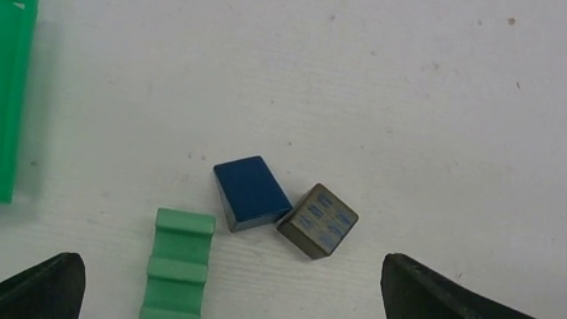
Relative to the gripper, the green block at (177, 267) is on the left.
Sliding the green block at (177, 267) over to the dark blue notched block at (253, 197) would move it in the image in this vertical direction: up.
